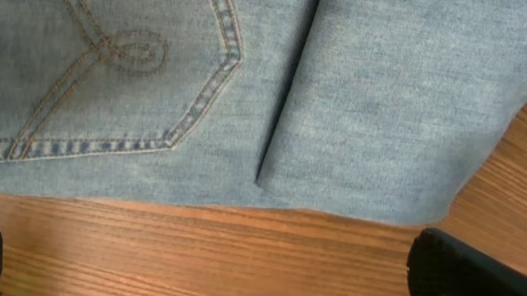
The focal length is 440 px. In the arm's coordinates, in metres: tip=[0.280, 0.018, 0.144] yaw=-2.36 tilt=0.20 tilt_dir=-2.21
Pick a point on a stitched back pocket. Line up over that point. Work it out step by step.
Stitched back pocket: pixel (80, 50)
Spot straight below the gripper: (153, 44)
Offset right in the image: about -0.036 m
Offset up in the image: about -0.002 m
Image right, in the arm's axes = (cos(yaw), sin(yaw)) = (cos(-2.36), sin(-2.36)) = (-0.710, -0.704)
Image up, in the arm's axes = (-sin(yaw), cos(yaw)) = (0.704, -0.710)
Move = offset right * image right + offset up * image up = -0.036 * (-0.710, -0.704) + (-0.002) * (0.704, -0.710) = (0.024, 0.027) m
New position = tip + move = (0.280, 0.018) + (0.024, 0.027) = (0.304, 0.045) m
Distance to move = sqrt(0.024^2 + 0.027^2) = 0.036 m
Already lined up (within 0.02 m)? 0.036 >= 0.02, so no
